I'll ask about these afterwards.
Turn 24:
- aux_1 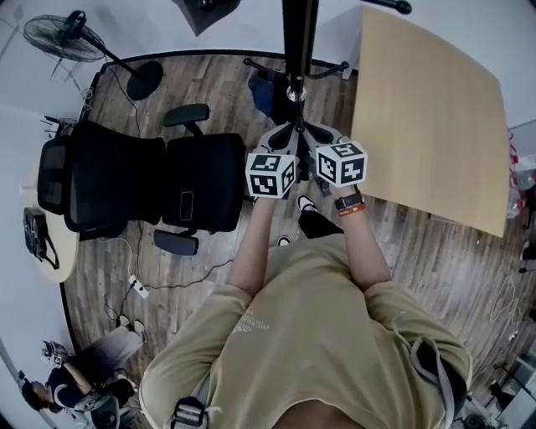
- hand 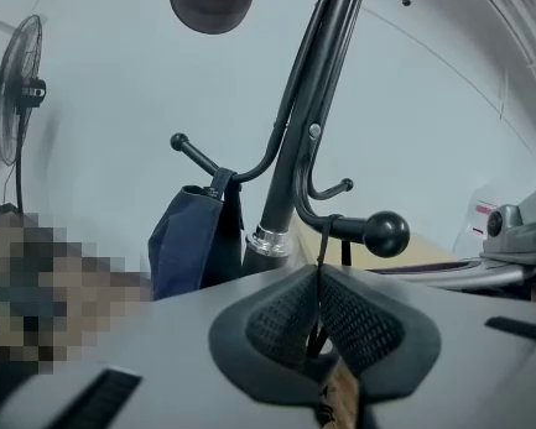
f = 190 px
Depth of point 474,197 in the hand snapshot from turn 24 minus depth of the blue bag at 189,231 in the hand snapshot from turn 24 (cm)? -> 89.4
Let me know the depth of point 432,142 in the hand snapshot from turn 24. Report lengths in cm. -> 96.0
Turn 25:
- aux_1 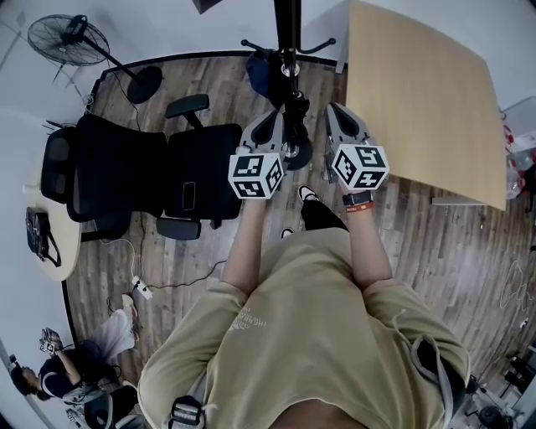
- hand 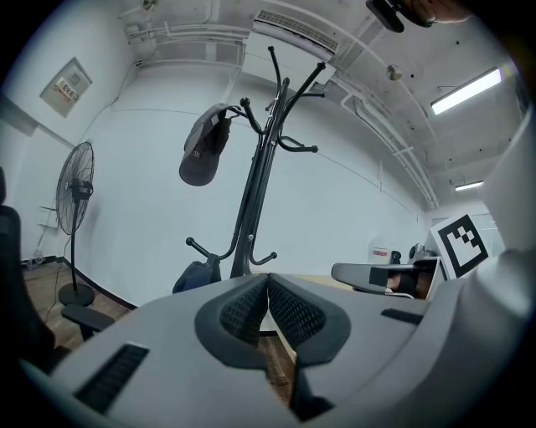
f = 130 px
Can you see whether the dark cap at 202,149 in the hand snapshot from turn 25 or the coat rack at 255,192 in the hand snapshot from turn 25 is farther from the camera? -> dark cap
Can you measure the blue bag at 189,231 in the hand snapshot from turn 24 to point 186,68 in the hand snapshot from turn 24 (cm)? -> 107.3
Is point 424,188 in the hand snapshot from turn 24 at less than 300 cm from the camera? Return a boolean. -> True
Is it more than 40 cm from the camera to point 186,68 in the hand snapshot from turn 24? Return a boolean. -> True
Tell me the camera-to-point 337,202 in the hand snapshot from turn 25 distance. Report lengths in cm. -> 146.9
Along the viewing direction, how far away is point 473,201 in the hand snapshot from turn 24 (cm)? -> 112.0
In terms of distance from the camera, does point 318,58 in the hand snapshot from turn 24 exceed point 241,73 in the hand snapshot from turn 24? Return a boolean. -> False
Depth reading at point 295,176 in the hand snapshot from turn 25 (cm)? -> 133.1
